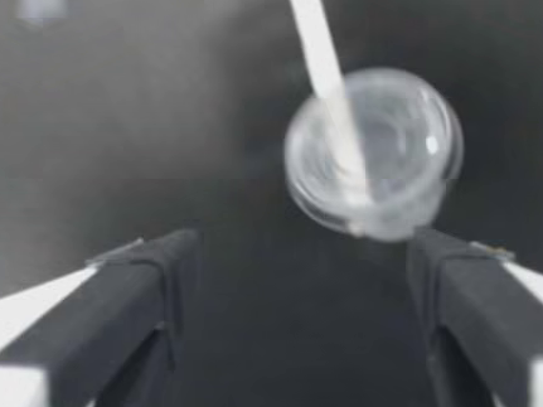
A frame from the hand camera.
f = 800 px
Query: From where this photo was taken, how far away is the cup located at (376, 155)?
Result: 24.0 centimeters
